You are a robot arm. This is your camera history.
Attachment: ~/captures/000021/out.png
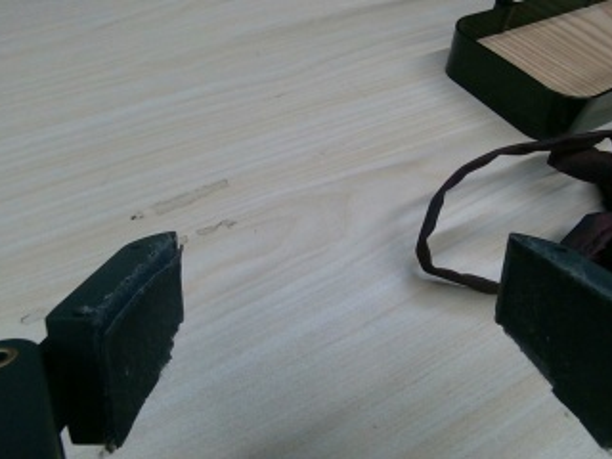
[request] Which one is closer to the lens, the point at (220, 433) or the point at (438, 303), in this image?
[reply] The point at (220, 433)
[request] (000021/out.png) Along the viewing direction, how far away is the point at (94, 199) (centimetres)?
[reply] Approximately 20.9 cm
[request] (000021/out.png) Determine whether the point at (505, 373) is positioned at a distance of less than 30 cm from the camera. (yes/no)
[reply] Yes
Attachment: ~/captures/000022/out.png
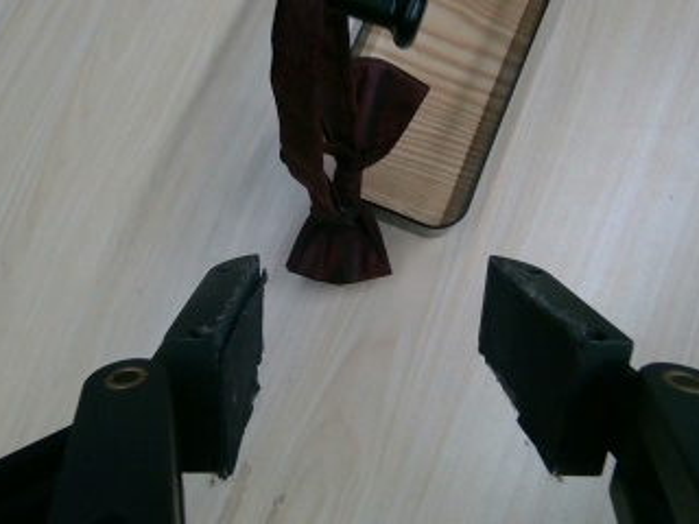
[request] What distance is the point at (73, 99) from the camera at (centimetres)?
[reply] Approximately 31.9 cm
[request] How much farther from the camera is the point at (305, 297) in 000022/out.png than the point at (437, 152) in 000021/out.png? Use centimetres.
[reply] 5.9 cm
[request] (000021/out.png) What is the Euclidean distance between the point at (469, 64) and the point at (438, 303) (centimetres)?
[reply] Approximately 16.2 cm
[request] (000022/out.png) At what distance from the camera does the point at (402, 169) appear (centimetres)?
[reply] Approximately 29.0 cm
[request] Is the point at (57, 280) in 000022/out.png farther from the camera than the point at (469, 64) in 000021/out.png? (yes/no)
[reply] Yes
